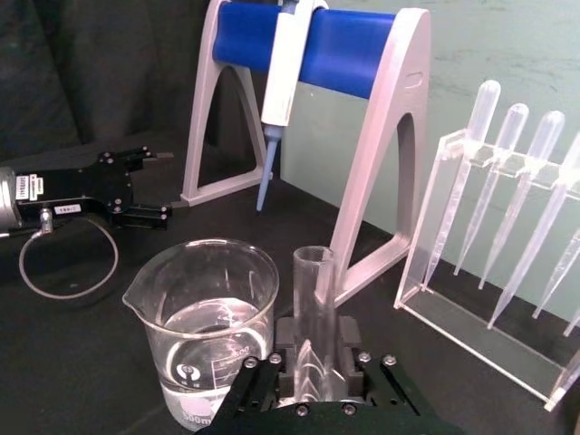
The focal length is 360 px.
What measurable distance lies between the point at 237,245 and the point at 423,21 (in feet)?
0.73

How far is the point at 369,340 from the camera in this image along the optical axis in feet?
1.15

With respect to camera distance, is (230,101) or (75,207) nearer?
(75,207)

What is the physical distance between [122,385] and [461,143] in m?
0.34

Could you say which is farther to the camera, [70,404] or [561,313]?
[561,313]

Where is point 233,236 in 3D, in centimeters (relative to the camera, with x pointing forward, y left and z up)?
(48.5, 7.6, -2.4)

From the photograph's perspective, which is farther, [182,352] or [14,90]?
[14,90]

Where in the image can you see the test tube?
(314, 300)

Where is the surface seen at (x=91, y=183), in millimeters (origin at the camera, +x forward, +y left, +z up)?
(345, 192, 34)

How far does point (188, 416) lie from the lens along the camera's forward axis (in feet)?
0.82

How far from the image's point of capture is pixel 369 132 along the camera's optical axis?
304 millimetres

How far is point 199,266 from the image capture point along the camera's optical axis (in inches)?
10.89

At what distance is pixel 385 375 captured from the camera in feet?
0.44

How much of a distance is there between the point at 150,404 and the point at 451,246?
665mm

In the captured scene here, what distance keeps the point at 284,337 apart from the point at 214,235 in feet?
1.15

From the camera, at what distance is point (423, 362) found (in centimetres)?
33.0

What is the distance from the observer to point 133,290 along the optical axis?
9.05 inches

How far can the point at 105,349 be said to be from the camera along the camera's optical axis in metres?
0.32
